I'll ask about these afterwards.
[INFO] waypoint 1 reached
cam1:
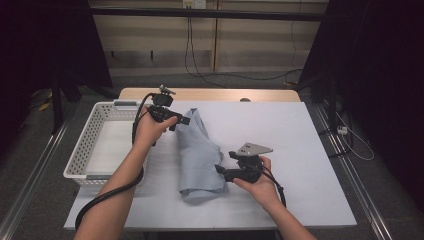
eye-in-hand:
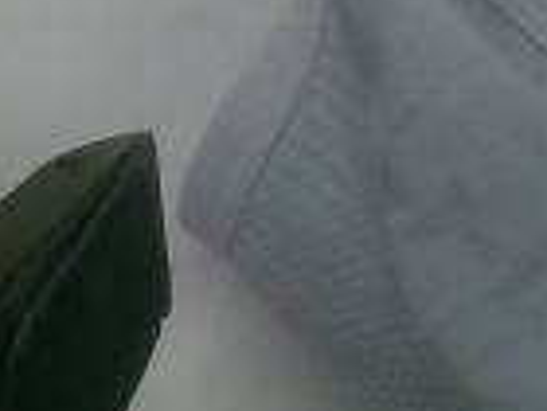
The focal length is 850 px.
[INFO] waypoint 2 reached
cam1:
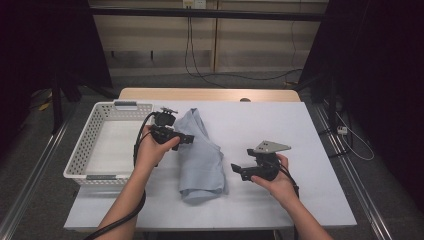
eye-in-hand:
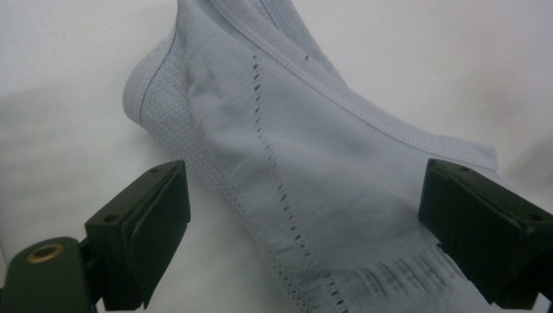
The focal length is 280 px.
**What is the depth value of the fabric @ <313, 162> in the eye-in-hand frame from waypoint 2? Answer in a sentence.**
Relative to the camera, the fabric @ <313, 162> in the eye-in-hand frame from waypoint 2 sits at a depth of 12 centimetres.

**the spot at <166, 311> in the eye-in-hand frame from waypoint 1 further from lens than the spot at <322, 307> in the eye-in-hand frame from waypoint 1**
no

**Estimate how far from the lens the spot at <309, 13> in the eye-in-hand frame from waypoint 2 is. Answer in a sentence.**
The estimated depth of the spot at <309, 13> in the eye-in-hand frame from waypoint 2 from the camera is 24 centimetres.

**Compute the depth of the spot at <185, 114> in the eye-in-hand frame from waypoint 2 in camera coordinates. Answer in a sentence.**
The spot at <185, 114> in the eye-in-hand frame from waypoint 2 appears at a camera distance of 13 centimetres.

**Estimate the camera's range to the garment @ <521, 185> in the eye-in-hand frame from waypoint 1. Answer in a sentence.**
As far as I can tell, the garment @ <521, 185> in the eye-in-hand frame from waypoint 1 is 14 centimetres from the camera.

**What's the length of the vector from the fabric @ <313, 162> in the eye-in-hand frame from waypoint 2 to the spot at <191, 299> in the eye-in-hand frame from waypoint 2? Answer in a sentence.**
The Euclidean distance from the fabric @ <313, 162> in the eye-in-hand frame from waypoint 2 to the spot at <191, 299> in the eye-in-hand frame from waypoint 2 measures 10 centimetres.

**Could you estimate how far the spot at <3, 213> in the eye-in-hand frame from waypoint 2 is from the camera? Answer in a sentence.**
The spot at <3, 213> in the eye-in-hand frame from waypoint 2 has a depth from the camera of 14 centimetres.

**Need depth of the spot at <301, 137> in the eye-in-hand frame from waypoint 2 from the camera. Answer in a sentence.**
The spot at <301, 137> in the eye-in-hand frame from waypoint 2 has a depth from the camera of 13 centimetres.

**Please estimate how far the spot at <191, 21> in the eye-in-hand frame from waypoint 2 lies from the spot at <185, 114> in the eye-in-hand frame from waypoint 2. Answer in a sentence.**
The distance of the spot at <191, 21> in the eye-in-hand frame from waypoint 2 from the spot at <185, 114> in the eye-in-hand frame from waypoint 2 is about 4 centimetres.

